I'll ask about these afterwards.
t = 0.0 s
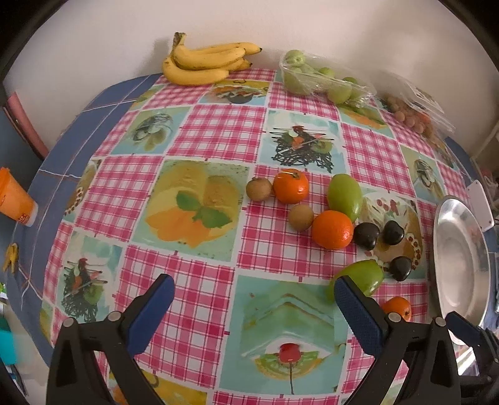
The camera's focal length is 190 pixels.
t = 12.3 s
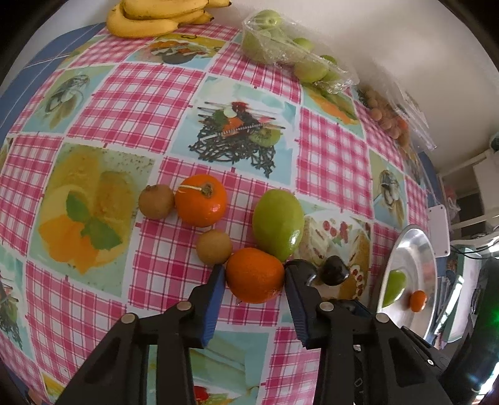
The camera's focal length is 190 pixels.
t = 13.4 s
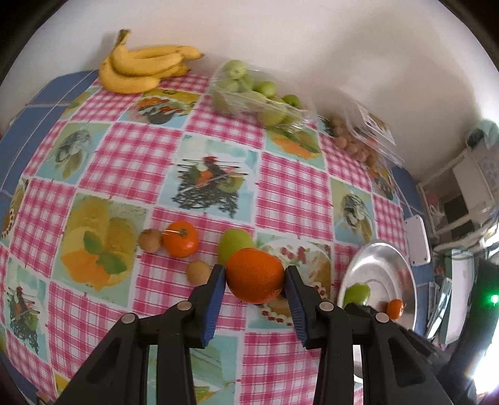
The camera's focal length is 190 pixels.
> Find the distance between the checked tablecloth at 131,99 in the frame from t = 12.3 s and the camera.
0.139 m
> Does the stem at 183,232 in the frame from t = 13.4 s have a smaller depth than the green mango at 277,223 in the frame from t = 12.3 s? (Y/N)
N
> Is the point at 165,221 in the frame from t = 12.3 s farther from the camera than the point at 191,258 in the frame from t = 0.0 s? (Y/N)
N
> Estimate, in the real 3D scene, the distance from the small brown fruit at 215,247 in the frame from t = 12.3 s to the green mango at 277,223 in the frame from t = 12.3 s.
0.045 m
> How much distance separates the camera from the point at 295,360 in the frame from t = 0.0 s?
0.135 m
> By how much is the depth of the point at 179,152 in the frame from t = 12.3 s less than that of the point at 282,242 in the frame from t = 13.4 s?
0.089 m
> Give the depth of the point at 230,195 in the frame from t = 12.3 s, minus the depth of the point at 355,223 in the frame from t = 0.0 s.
-0.037 m
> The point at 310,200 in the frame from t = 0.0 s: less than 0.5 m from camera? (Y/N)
Y
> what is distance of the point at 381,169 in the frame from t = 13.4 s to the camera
0.406 m
